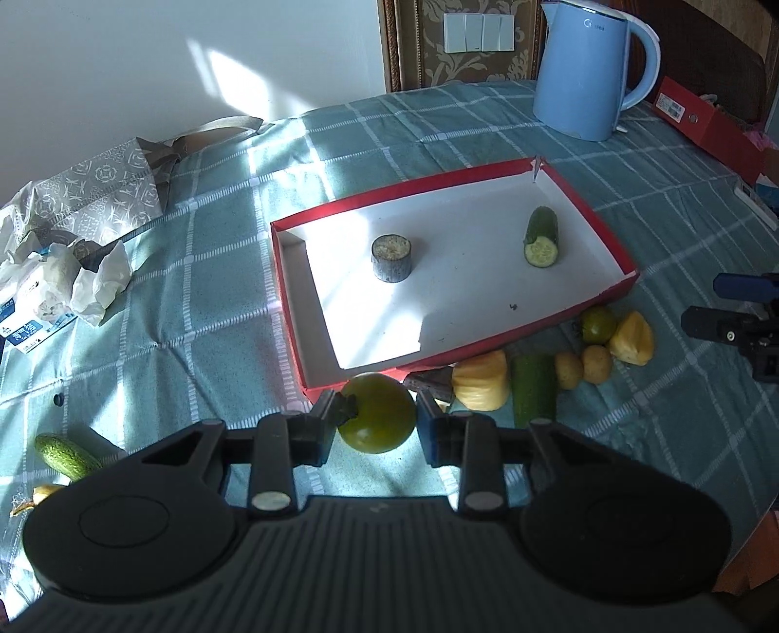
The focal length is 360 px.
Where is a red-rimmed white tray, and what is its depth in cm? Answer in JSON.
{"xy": [472, 295], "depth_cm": 31.2}
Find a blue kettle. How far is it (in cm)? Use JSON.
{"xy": [580, 100], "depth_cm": 43.1}
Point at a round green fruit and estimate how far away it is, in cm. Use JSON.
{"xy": [385, 420], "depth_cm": 13.6}
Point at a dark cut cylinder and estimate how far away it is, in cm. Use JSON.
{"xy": [390, 251], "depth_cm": 30.5}
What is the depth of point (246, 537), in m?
0.05
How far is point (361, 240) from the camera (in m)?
0.36
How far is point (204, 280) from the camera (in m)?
0.35
